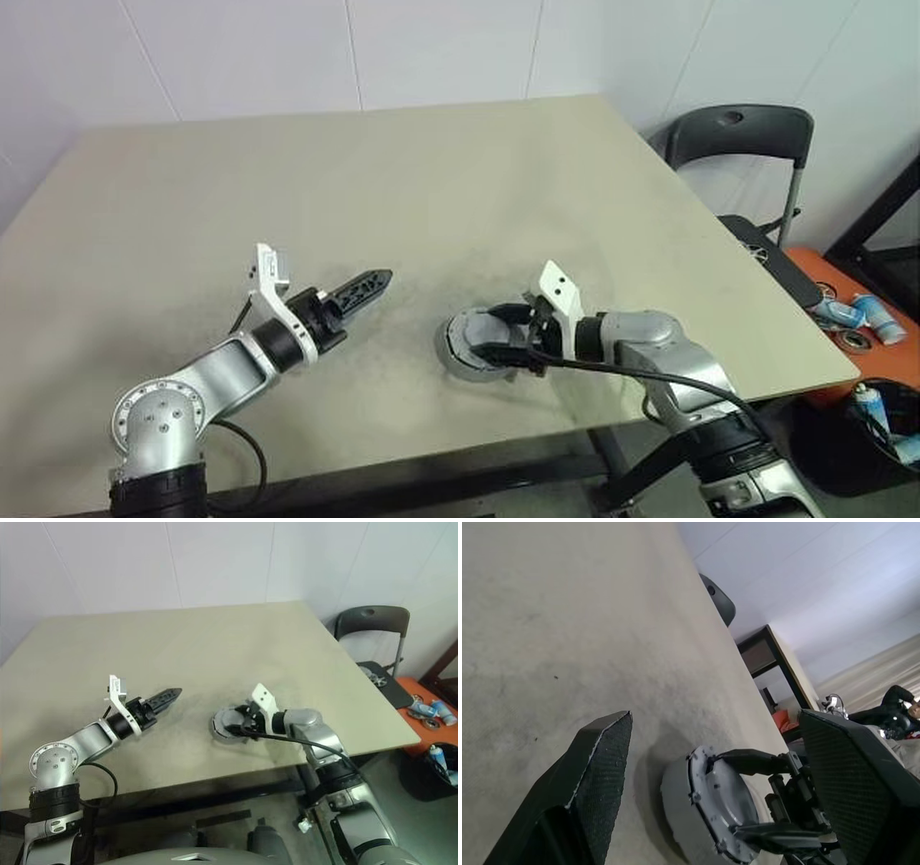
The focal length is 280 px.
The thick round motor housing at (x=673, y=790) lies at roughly 18.9 cm from the camera.
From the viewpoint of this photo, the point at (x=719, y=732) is 32.9 cm away.
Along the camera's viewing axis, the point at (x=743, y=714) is 44.4 cm out.
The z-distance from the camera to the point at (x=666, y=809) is 18.4 cm.
